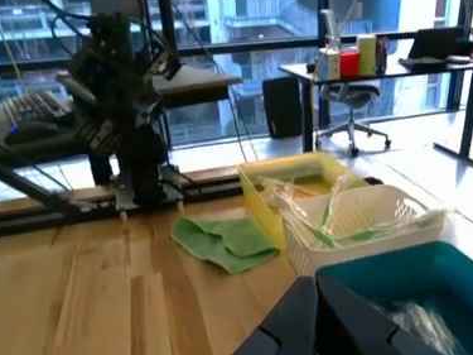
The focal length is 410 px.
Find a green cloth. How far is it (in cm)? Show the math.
Location: (230, 240)
Endpoints: (181, 246), (273, 244)
Size in pixels = √((273 − 181)² + (246 − 244)²) = 92 px
Actual size ≈ 15.1 cm
Depth = focal length × actual size / size in pixels = 410 × 15.1 / 92 = 67.3 cm
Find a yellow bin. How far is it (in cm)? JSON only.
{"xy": [294, 177], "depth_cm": 86.7}
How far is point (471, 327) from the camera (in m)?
0.466
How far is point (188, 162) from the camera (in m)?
3.447
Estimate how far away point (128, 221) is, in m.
0.759
